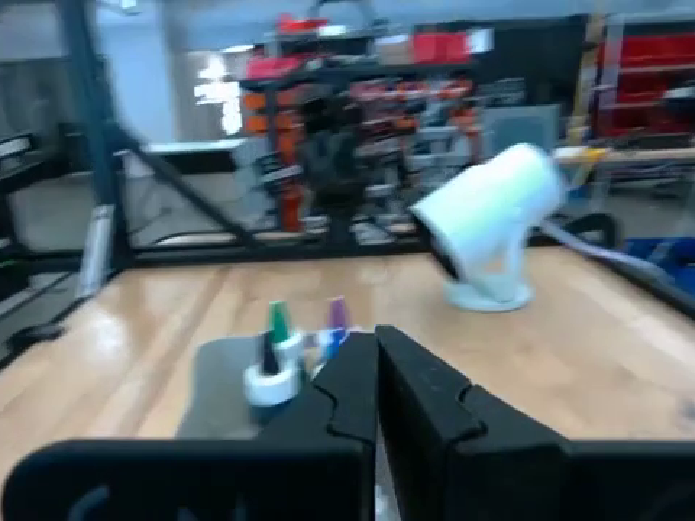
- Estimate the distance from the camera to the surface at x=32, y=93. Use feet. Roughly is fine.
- about 13 feet
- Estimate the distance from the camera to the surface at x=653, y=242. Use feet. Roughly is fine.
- about 8 feet
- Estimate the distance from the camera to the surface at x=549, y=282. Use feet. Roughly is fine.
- about 2 feet
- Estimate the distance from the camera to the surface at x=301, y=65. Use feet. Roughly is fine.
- about 8 feet
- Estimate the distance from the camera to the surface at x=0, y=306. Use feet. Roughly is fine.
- about 9 feet
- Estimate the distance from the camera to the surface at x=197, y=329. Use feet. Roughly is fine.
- about 2 feet
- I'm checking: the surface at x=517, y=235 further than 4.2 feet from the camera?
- no
